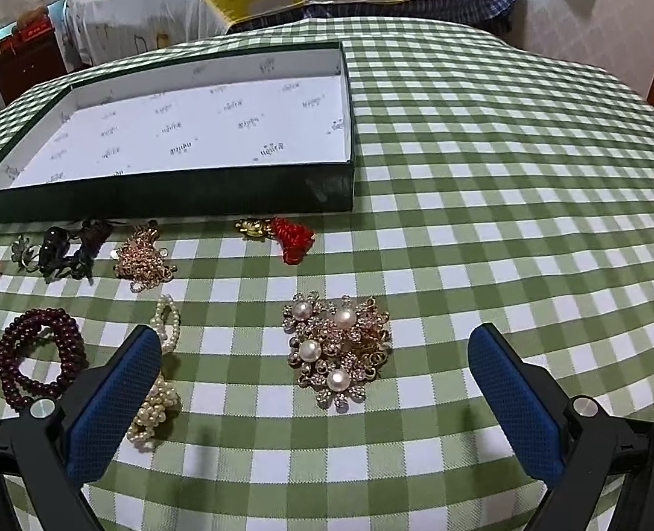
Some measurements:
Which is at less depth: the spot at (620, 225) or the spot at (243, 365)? the spot at (243, 365)
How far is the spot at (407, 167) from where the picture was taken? 24.0 cm
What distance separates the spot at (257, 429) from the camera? 13.8 cm
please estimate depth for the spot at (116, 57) 101.6 cm
